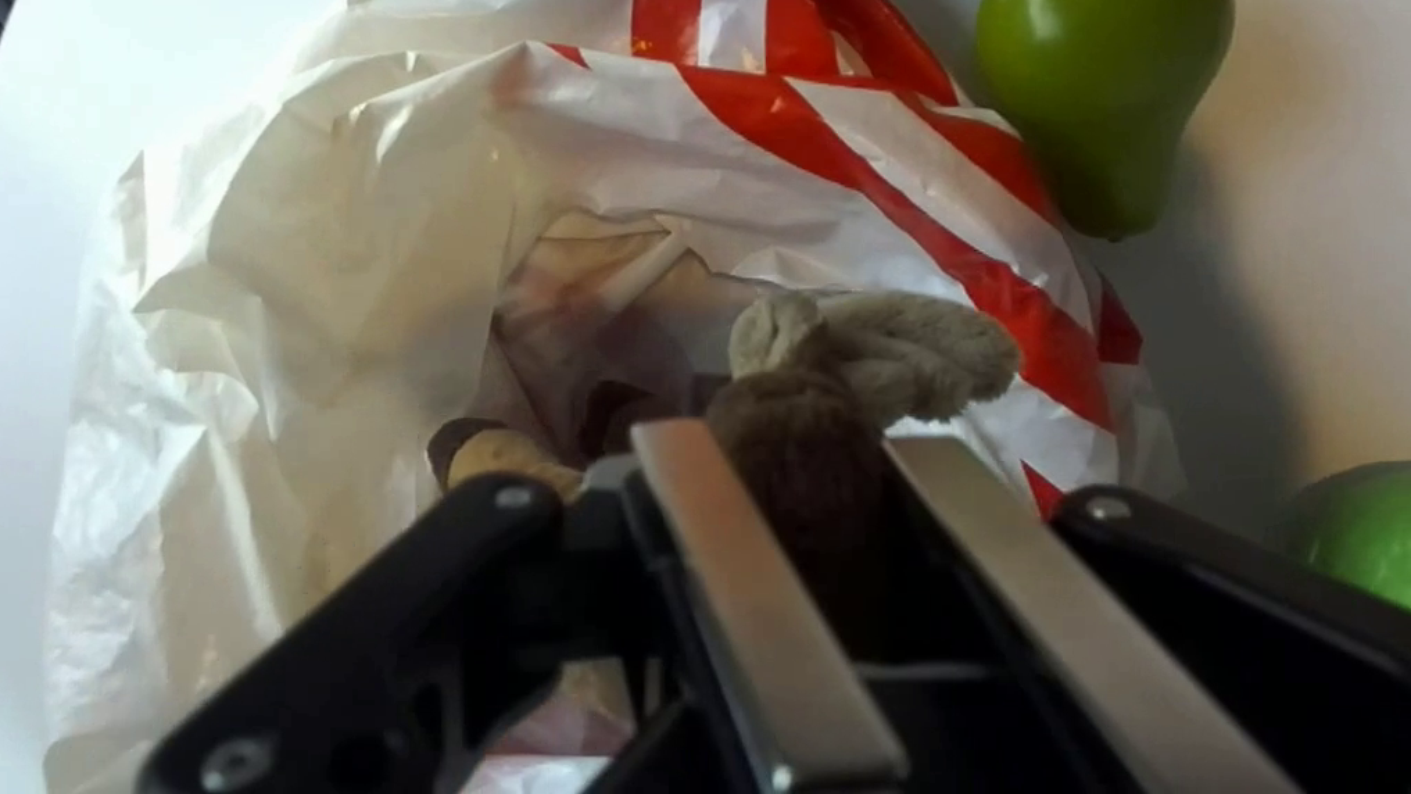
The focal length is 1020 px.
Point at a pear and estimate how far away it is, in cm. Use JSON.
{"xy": [1109, 52], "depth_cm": 27.7}
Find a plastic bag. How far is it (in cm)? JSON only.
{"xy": [325, 213], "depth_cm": 28.6}
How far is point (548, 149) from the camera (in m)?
0.31
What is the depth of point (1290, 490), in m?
0.32
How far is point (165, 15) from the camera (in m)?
0.39
